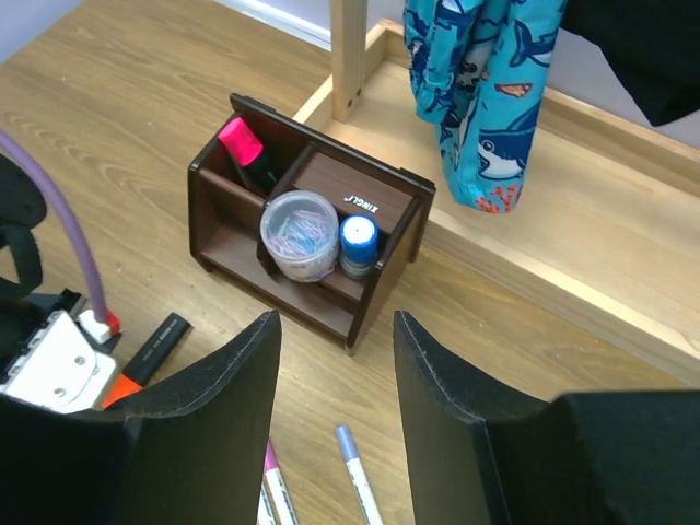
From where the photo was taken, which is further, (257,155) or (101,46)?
(101,46)

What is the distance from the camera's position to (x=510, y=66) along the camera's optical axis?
27.1 centimetres

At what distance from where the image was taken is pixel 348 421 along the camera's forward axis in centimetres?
40.1

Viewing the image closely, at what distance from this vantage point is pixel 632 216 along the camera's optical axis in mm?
485

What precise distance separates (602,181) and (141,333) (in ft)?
1.78

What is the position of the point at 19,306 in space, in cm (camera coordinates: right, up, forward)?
(-22.7, -2.9, 28.8)

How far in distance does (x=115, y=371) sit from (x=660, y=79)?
1.175 feet

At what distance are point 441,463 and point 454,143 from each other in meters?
0.36

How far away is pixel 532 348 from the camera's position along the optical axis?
0.43m

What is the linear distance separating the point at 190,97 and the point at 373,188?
13.88 inches

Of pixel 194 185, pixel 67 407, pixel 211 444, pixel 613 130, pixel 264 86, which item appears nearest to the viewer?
pixel 211 444

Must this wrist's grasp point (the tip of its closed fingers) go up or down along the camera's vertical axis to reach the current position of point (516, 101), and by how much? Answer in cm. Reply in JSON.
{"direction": "up", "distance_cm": 12.8}

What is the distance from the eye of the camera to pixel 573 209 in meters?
0.49

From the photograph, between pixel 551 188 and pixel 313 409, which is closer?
pixel 313 409

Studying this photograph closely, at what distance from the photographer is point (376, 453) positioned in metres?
0.39

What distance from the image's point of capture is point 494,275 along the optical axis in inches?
17.62

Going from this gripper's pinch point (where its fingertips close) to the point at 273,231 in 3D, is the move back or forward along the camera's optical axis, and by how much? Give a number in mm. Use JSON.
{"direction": "forward", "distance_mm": 184}

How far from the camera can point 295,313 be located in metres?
0.44

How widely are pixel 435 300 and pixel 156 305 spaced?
292mm

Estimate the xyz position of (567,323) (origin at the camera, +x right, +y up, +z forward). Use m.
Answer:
(0.221, -0.060, 0.440)

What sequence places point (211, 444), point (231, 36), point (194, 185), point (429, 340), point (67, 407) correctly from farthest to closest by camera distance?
point (231, 36) → point (194, 185) → point (67, 407) → point (429, 340) → point (211, 444)

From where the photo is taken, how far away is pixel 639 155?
1.621 ft

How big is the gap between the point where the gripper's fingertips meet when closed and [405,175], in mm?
217

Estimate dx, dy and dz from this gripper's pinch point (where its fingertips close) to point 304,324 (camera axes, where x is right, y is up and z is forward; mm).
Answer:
(-43, -41, 290)

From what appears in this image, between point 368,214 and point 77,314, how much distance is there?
0.745ft

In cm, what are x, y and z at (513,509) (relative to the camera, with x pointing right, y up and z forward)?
(1.8, -2.8, 4.8)

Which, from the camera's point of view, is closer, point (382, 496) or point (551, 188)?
point (382, 496)
